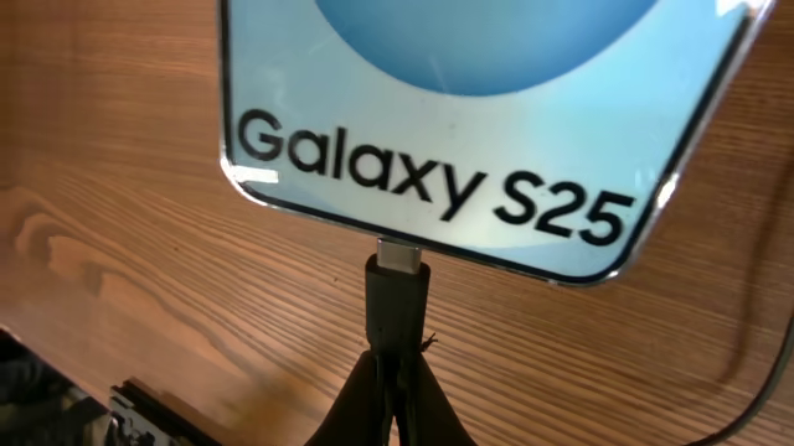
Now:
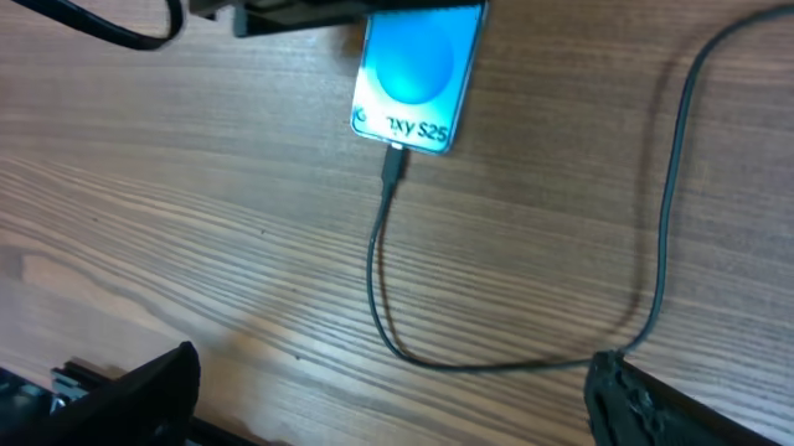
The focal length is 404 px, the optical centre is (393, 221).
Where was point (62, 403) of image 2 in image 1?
[115, 422]
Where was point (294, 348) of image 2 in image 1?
hidden
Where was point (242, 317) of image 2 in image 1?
[302, 362]
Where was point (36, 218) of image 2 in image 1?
[122, 241]
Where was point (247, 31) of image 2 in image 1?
hidden
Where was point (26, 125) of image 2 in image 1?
[130, 156]
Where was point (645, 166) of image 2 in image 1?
[764, 258]
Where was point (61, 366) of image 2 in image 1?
[120, 384]
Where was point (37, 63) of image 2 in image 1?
[150, 104]
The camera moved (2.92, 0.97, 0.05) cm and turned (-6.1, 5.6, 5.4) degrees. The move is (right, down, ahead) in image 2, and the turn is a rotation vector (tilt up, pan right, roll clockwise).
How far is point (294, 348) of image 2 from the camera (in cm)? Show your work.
Same point in image 1: hidden, so can't triangulate
Depth ~ 33.9 cm
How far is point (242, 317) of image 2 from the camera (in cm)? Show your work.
Same point in image 1: (302, 362)
Lens distortion: small
Corrected for the turn = (302, 362) rotated by (6.1, -5.6, -5.4) degrees = (275, 328)
Parallax in x = 275 - 242 = 33 px
Pixels from centre = 275 - 393 = -118 px
Depth = (focal length * move right - pixels from centre * move ahead) / parallax = (404 * 2.92 - (-118) * 0.05) / 33 = (1179.68 - (-5.9)) / 33 = 1185.58 / 33 = 35.9 cm
